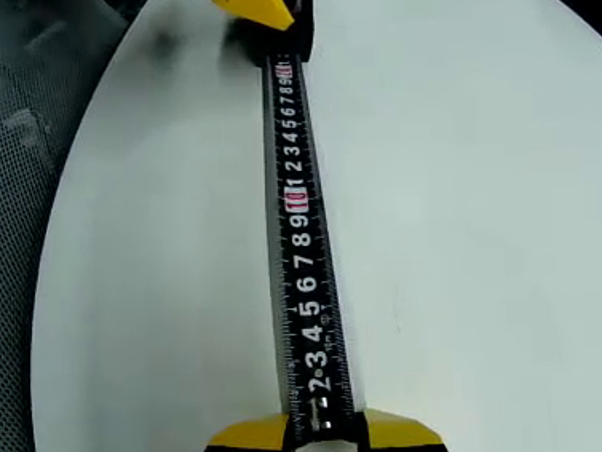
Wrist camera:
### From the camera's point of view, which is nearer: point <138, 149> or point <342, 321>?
point <342, 321>

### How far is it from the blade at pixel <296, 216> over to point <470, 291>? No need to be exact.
0.09 m

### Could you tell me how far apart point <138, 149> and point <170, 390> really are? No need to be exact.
0.14 m

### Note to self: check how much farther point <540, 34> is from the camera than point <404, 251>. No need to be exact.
0.10 m

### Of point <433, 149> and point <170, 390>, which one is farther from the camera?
point <433, 149>

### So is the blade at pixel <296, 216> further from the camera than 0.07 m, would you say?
yes

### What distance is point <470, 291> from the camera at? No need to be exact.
0.14 m

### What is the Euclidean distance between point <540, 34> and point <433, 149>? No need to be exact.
0.25 m

